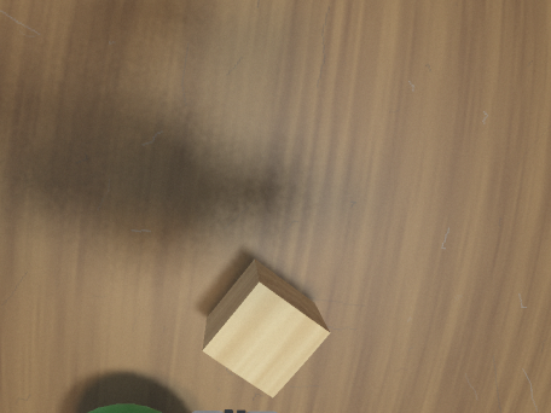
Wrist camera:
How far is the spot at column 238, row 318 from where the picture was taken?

188 mm

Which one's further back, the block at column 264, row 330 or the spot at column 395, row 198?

the spot at column 395, row 198

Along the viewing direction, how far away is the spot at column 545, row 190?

233 mm

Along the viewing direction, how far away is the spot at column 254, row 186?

220 mm

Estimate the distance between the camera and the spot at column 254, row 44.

211 mm

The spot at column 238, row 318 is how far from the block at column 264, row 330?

11 mm

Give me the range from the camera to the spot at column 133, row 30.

206 mm

